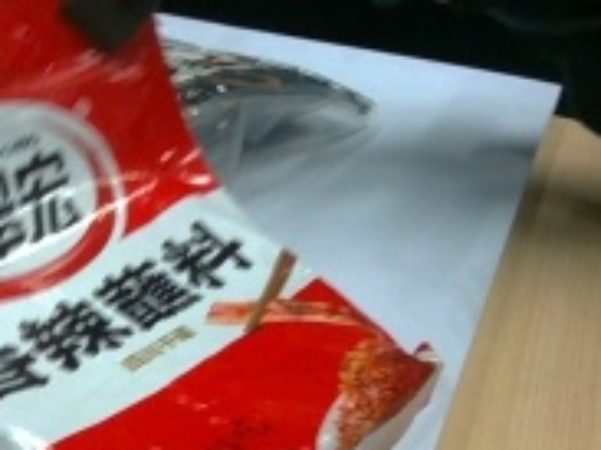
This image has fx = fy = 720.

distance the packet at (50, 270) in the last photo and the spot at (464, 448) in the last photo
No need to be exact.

0.15 metres.

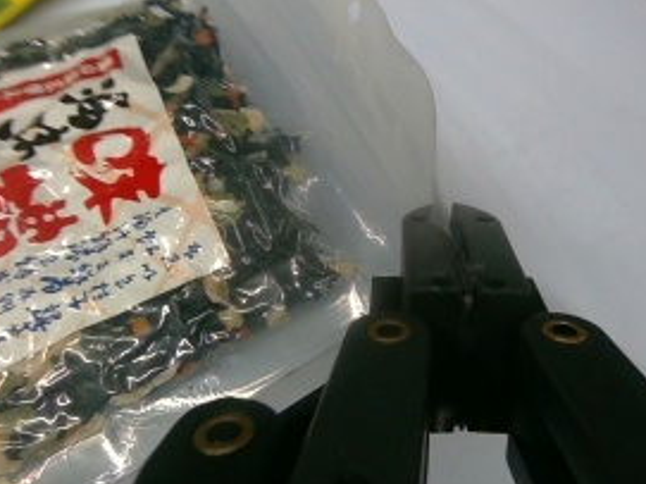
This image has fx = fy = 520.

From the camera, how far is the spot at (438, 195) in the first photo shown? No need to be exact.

0.36 metres.

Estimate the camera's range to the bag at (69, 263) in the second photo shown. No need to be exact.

0.17 metres.

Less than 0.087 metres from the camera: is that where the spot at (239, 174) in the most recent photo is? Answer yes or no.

No.

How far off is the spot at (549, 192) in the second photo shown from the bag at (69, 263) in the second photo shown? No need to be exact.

0.18 metres.

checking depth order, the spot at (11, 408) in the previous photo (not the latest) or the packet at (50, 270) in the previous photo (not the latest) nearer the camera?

The spot at (11, 408) in the previous photo (not the latest).

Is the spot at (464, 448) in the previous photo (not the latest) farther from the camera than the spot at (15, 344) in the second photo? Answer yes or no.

Yes.

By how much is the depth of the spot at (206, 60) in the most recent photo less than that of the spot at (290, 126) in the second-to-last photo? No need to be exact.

0.22 metres.

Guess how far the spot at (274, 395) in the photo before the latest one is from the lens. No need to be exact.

0.20 metres.

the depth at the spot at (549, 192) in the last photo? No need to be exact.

0.21 metres.

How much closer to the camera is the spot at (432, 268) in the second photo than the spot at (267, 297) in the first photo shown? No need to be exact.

0.15 metres.

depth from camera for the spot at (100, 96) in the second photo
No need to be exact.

0.19 metres.

